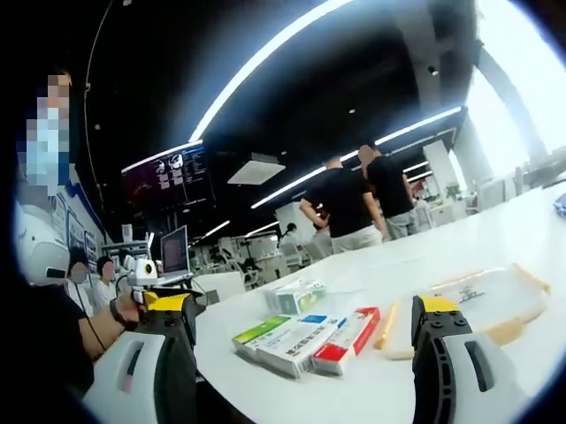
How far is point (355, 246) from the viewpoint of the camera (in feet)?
5.295

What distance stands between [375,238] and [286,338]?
151.3cm

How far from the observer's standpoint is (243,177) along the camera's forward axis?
147.37 inches

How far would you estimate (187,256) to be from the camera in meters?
0.777

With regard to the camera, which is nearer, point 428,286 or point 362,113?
point 428,286

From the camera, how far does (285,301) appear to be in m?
0.414

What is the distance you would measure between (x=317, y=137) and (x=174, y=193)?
3.054 meters

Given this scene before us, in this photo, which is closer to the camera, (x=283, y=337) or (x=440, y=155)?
(x=283, y=337)

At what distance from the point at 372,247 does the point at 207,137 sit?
9.092 feet

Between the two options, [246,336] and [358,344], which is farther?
[246,336]

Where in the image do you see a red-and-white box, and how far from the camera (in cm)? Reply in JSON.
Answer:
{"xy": [347, 341], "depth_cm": 19.6}

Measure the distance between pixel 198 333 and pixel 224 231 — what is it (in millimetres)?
4985

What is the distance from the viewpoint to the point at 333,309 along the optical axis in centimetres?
37.7

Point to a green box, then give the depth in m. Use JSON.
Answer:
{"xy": [258, 332], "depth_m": 0.276}

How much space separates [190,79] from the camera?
4.580 feet

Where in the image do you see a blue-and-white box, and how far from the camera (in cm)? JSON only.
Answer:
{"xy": [296, 340], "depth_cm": 22.4}

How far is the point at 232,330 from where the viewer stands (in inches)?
14.22

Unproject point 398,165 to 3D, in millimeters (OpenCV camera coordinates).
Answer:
(1033, -523, 1746)

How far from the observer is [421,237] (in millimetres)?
851

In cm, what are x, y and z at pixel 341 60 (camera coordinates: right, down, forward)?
(52.2, -198.0, 174.6)
